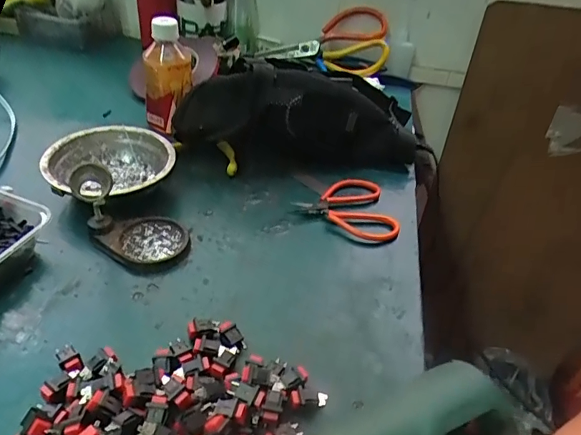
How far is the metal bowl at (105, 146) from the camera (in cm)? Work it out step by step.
Opposite edges: (39, 159), (176, 158)
Real size ≈ 14.7 cm
Size in the image = √((176 − 39)² + (159 − 158)²) = 137 px
Focal length ≈ 470 px
Distance = focal length × real size / size in the image = 470 × 14.7 / 137 = 50.4 cm
